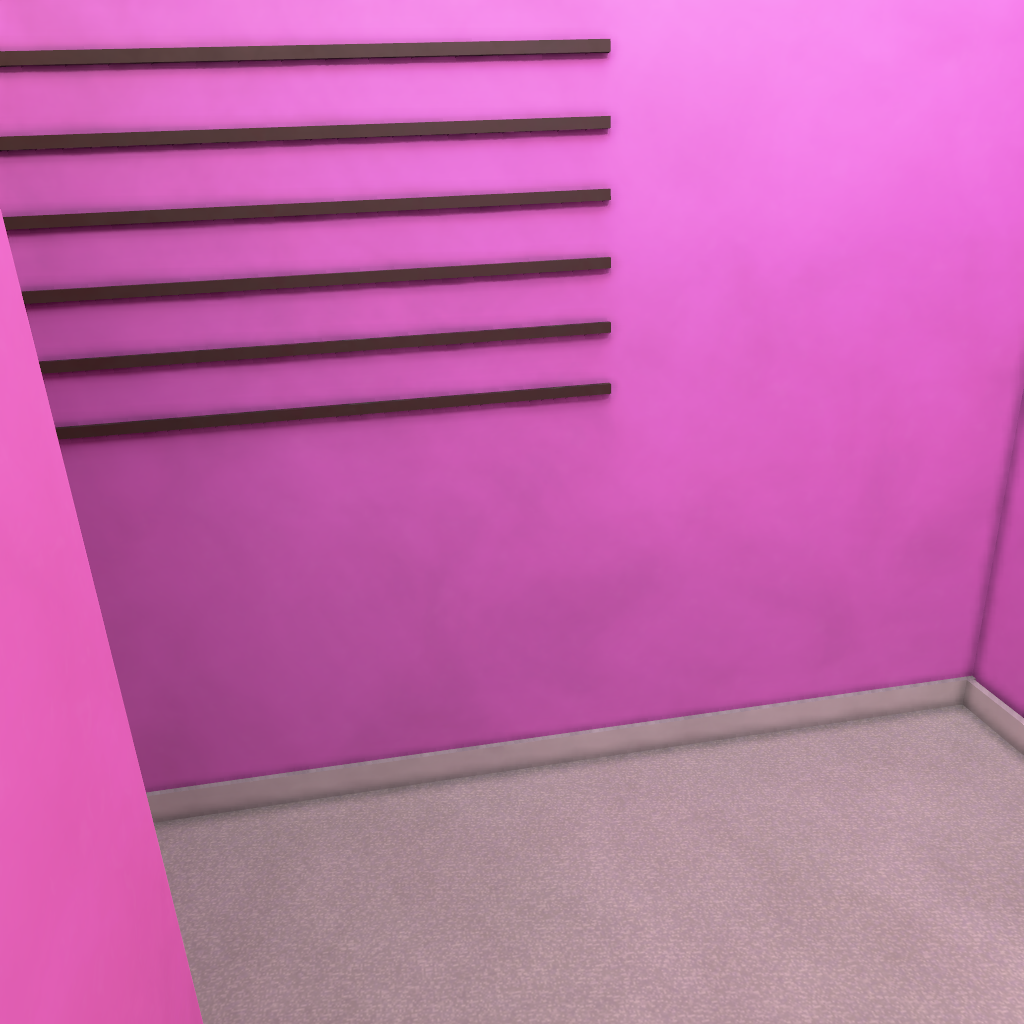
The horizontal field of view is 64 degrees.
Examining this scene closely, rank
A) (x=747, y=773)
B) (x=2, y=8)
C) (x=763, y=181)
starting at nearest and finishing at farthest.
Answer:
1. (x=2, y=8)
2. (x=763, y=181)
3. (x=747, y=773)

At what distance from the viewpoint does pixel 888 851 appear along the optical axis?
71.81 inches

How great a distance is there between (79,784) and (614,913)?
4.324ft

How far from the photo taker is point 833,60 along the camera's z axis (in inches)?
66.18

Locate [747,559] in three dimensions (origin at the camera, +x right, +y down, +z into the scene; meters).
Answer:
(0.586, 0.118, 2.056)

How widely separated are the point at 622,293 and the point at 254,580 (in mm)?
1031

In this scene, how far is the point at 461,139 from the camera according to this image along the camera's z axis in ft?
5.302

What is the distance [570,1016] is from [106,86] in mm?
1874

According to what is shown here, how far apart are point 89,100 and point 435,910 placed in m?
1.704

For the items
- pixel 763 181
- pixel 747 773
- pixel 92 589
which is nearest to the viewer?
pixel 92 589

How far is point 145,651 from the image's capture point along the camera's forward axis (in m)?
1.874

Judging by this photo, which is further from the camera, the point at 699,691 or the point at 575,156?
the point at 699,691

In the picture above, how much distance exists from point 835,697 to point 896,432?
2.419 feet

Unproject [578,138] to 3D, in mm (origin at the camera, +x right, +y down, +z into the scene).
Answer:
(133, -747, 1651)

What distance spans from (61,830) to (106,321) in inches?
49.29

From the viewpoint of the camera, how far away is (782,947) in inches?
63.26

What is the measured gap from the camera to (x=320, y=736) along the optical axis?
2.026 metres

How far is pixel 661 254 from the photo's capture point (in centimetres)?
175.9

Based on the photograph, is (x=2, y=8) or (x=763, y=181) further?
(x=763, y=181)

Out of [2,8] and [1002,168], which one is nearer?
[2,8]

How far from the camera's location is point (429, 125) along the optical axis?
158.4cm

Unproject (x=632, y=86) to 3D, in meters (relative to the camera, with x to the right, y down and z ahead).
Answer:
(0.238, -0.842, 1.635)

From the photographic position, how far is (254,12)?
1.487 meters
